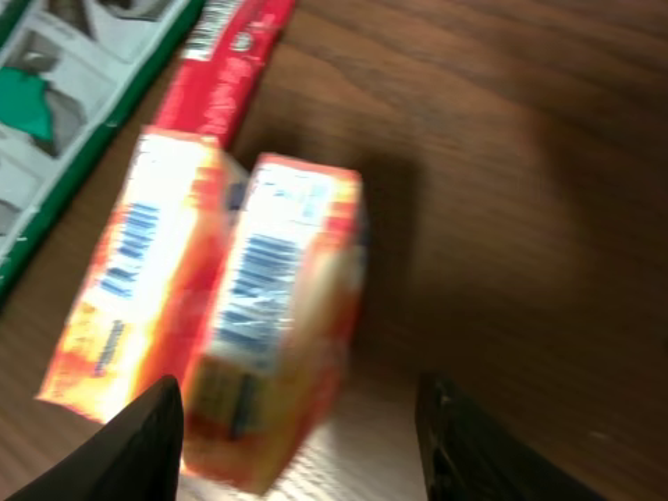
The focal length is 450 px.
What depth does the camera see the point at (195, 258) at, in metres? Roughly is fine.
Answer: 0.11
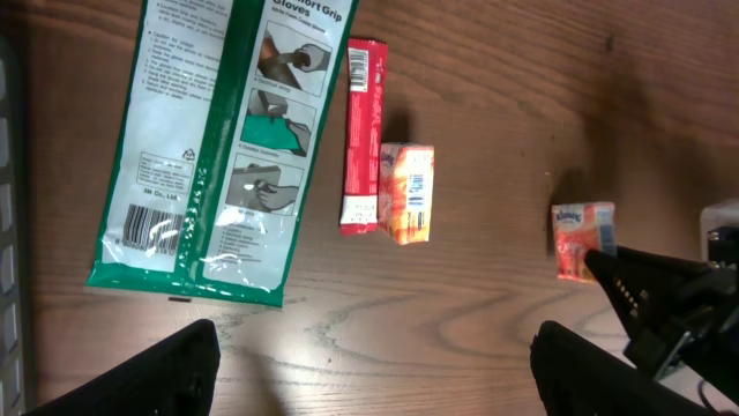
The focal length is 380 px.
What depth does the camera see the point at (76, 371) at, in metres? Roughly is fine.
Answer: 0.28
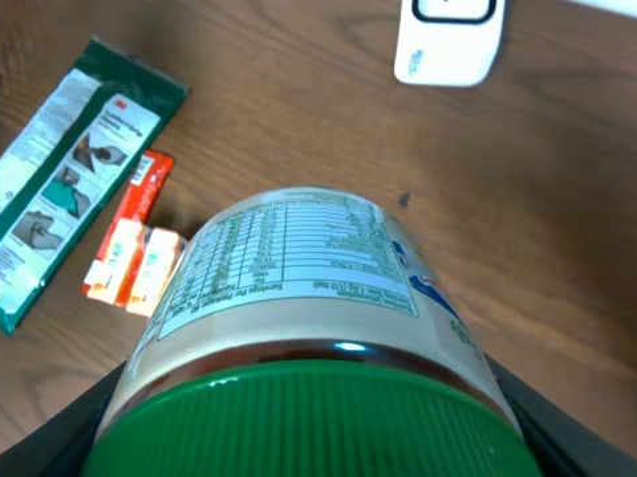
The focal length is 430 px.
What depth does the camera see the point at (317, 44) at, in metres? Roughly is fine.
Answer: 0.46
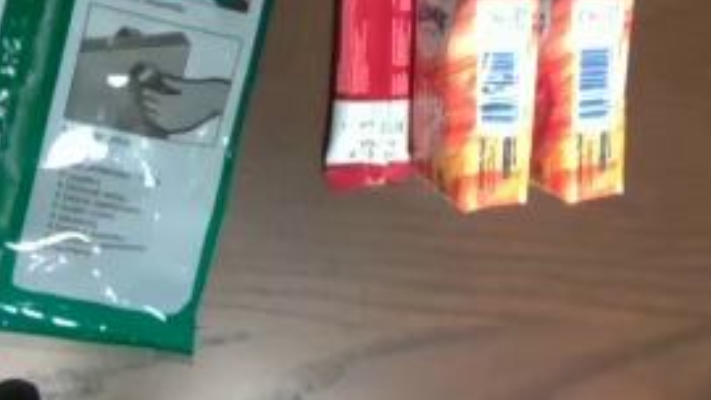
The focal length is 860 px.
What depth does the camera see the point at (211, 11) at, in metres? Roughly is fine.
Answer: 0.28
